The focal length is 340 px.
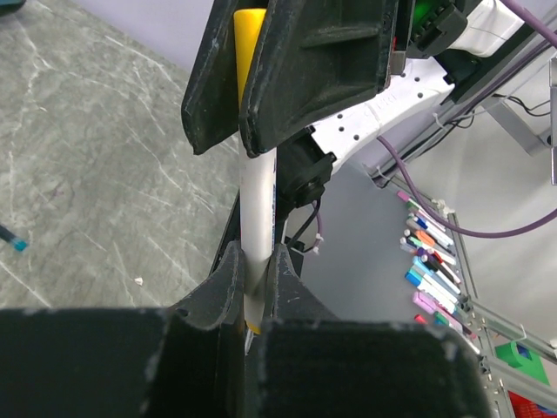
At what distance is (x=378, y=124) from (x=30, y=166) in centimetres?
41.7

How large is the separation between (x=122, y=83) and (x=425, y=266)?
638 mm

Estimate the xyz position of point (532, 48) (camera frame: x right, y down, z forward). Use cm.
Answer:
(41.2, -26.3, 54.5)

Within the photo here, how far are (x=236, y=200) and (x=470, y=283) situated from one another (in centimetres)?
56.9

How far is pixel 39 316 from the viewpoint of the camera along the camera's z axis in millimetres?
34

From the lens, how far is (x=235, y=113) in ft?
0.344

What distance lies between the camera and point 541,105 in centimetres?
62.5

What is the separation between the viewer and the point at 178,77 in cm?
62.3

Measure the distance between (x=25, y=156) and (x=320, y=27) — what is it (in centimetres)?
41.8

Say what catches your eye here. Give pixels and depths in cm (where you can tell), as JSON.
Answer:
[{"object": "white-barrelled pen", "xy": [258, 200], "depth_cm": 11.6}, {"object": "blue-tipped stick", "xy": [10, 239]}]

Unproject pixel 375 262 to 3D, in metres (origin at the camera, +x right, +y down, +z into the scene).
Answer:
(0.178, 0.093, 0.615)

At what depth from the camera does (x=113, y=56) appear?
564 millimetres

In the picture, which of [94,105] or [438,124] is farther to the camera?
[438,124]

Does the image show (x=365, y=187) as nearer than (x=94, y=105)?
No

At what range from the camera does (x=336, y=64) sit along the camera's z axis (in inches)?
4.88

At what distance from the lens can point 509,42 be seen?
0.384 meters

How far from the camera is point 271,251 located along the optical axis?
12.8cm

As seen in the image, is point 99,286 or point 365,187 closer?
point 99,286
